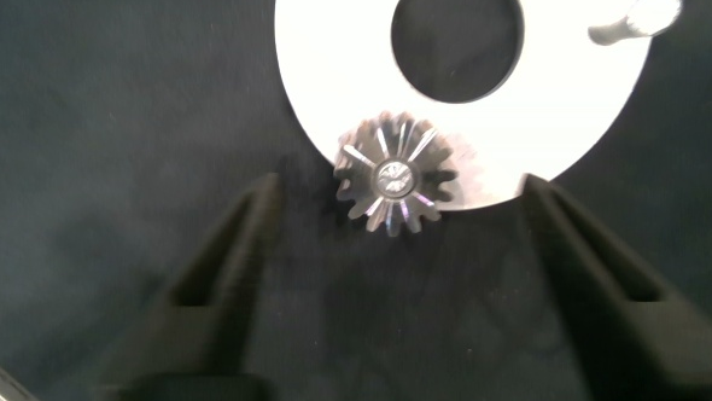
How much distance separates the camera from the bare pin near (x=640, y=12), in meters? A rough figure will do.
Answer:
Depth: 0.11m.
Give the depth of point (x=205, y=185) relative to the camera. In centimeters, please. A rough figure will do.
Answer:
18cm or so.
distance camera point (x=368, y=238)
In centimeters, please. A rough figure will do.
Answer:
Approximately 18cm.
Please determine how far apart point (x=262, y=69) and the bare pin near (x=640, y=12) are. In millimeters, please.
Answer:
The distance is about 131mm.
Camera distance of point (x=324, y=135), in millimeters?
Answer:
160mm.
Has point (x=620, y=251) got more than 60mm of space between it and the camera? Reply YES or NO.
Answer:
YES
